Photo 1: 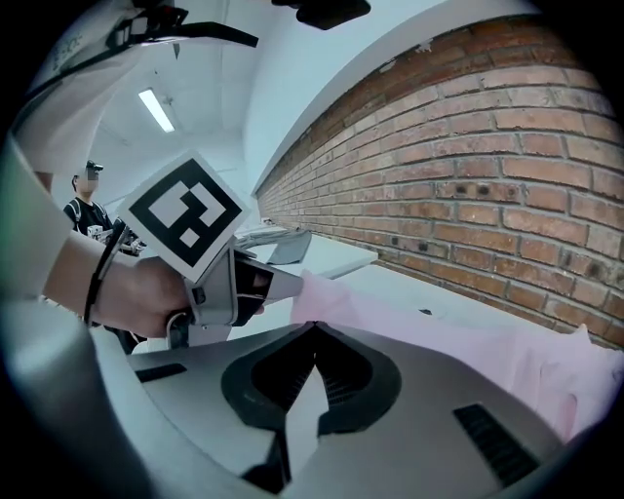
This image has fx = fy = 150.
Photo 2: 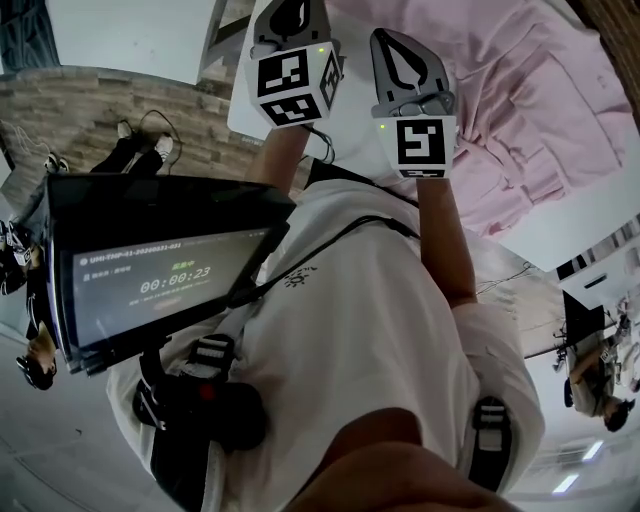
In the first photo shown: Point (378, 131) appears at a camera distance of 0.414 metres.
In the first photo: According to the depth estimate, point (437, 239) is 0.356 metres from the camera.
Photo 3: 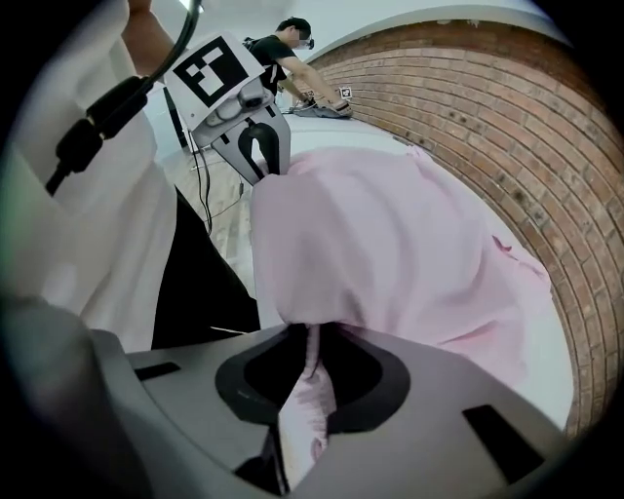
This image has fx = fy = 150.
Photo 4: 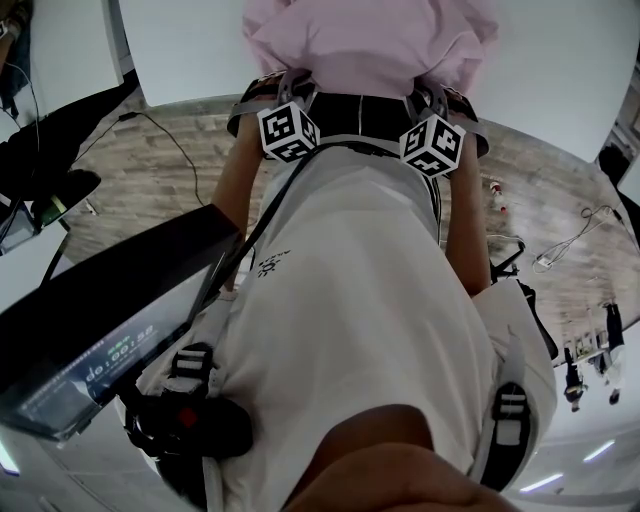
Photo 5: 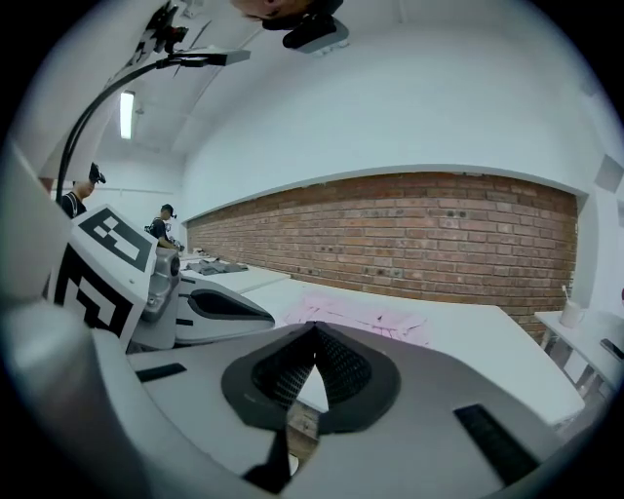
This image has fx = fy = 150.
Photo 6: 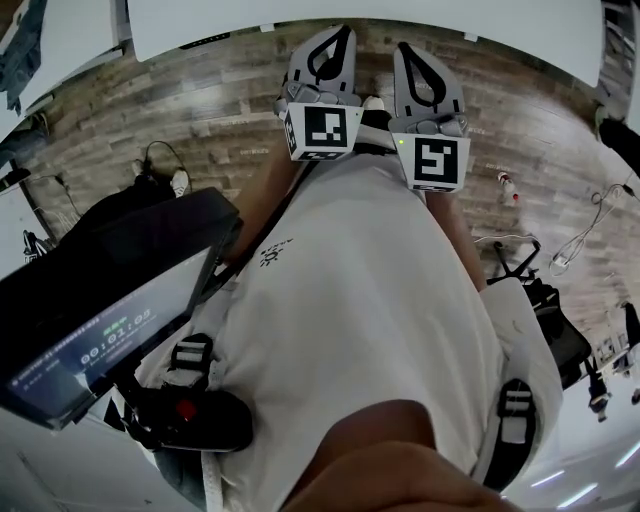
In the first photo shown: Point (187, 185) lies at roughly 0.067 metres from the camera.
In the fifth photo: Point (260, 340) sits 0.079 metres from the camera.
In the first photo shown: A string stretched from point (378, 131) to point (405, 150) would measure 0.135 metres.
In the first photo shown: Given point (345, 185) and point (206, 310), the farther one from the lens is point (345, 185).
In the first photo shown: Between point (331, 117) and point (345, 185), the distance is 0.363 metres.
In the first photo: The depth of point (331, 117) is 0.574 metres.
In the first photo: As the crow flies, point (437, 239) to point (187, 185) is 0.520 metres.
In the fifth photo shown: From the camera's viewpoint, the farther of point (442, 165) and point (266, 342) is point (442, 165).
